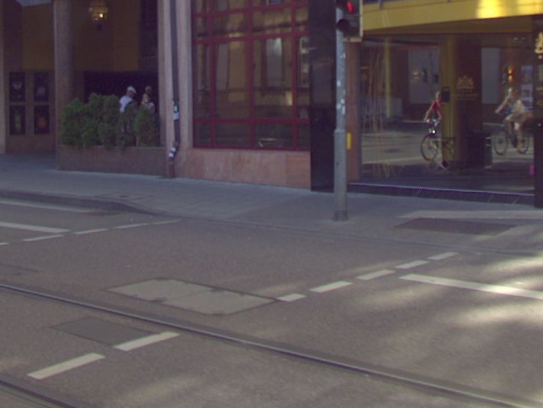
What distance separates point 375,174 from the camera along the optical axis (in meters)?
13.2

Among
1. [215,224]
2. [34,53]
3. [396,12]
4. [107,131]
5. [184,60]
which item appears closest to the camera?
[215,224]

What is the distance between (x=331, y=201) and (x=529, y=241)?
11.9 ft

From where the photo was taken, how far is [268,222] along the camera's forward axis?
10.8m

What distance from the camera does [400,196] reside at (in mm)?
12229

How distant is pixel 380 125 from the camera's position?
42.7 feet

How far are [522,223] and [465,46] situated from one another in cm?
602

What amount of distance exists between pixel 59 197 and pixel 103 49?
44.5ft

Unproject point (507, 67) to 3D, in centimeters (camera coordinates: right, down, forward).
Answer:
(613, -349, 2203)

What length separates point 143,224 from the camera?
427 inches

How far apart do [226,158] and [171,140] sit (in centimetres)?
387

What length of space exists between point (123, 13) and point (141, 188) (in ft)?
43.6

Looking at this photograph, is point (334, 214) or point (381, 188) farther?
point (381, 188)

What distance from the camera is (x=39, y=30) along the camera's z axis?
2395 centimetres

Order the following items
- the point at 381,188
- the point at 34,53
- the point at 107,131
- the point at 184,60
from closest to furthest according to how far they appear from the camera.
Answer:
1. the point at 381,188
2. the point at 184,60
3. the point at 107,131
4. the point at 34,53

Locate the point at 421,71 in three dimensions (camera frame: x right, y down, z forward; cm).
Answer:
(419, -362, 2358)

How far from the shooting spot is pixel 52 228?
405 inches

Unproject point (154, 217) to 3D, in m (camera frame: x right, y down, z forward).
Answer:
(-1.63, 0.17, 11.68)

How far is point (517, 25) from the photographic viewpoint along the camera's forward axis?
1261cm

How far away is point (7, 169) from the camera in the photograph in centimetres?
1850

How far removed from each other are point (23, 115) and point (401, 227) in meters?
16.3

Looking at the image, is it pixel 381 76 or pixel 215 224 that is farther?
pixel 381 76

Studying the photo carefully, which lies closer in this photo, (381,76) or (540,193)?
(540,193)
